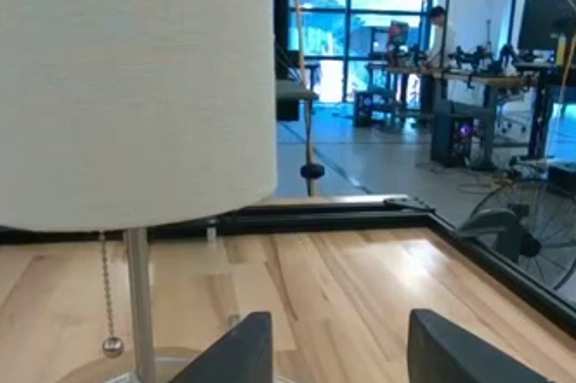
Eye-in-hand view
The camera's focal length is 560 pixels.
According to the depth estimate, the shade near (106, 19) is 0.212 meters from the camera.
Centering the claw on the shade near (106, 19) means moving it 0.081 meters left and 0.058 meters up.
